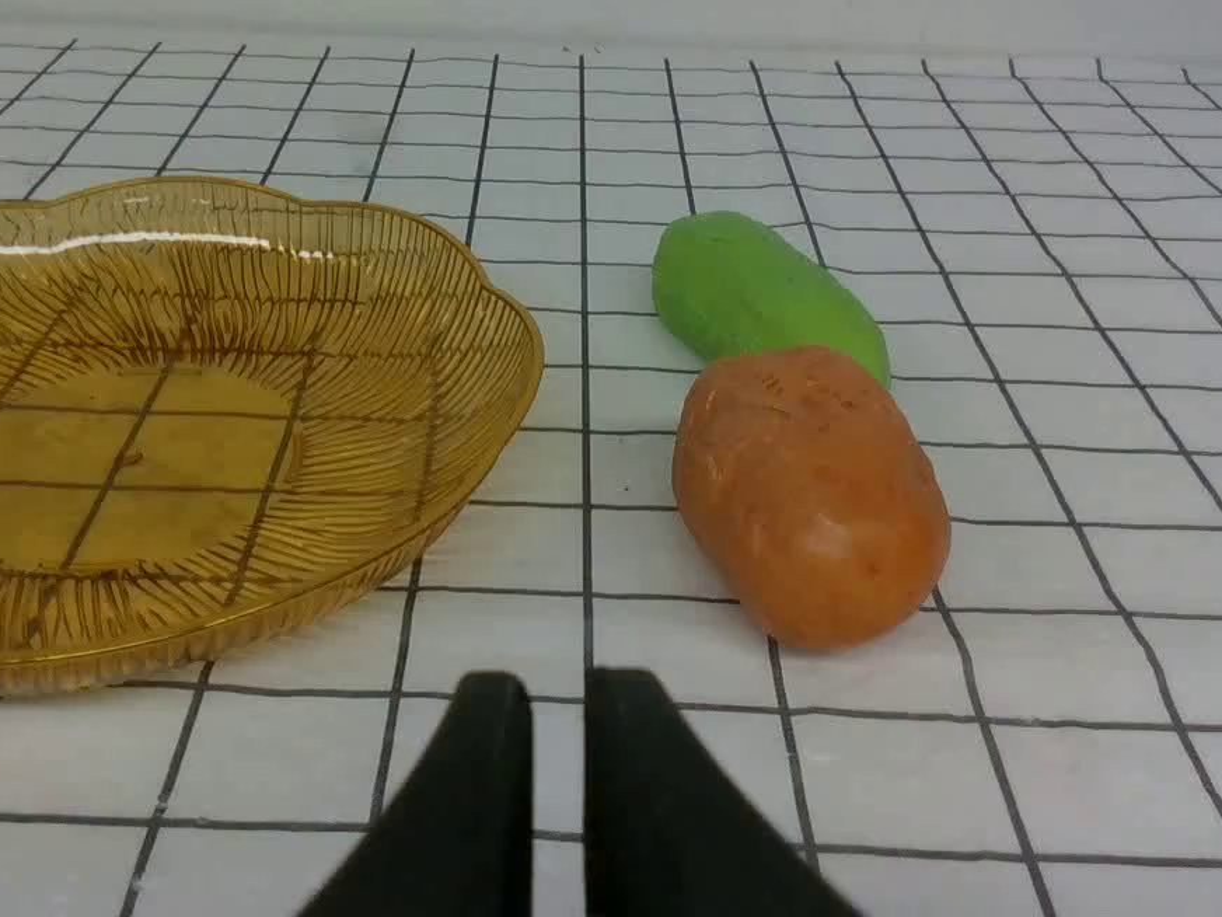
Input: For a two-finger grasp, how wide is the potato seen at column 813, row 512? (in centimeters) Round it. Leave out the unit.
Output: 6
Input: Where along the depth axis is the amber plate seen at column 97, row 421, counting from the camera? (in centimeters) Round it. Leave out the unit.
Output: 41
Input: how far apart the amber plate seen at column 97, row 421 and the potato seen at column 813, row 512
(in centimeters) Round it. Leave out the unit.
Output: 23
